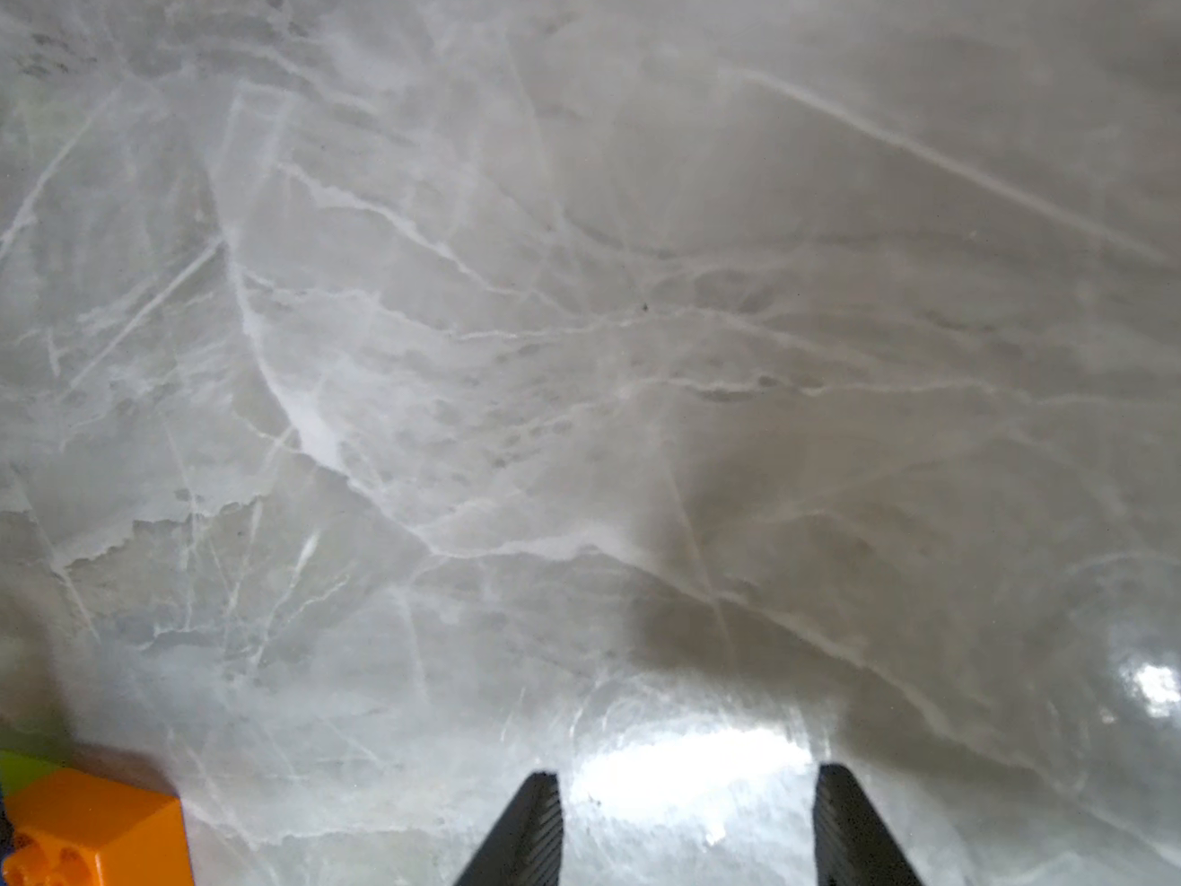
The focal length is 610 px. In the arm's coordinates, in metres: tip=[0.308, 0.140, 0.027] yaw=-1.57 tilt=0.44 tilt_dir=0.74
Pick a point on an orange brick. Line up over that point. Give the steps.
Orange brick: at (97, 867)
Where the gripper would land: (706, 737)
Gap right in the image ≈ -0.145 m
Gap up in the image ≈ -0.048 m
Image right, in the arm's axes = (cos(yaw), sin(yaw)) = (cos(-1.57), sin(-1.57)) = (0.001, -1.000)
Image up, in the arm's axes = (-sin(yaw), cos(yaw)) = (1.000, 0.001)
Move = gap right * image right + gap up * image up = -0.145 * (0.001, -1.000) + (-0.048) * (1.000, 0.001) = (-0.048, 0.145) m
Target = tip + move = (0.308, 0.140) + (-0.048, 0.145) = (0.260, 0.285) m
Distance to move = sqrt((-0.048)^2 + 0.145^2) = 0.153 m
Already lined up (within 0.02 m)? 0.153 >= 0.02, so no
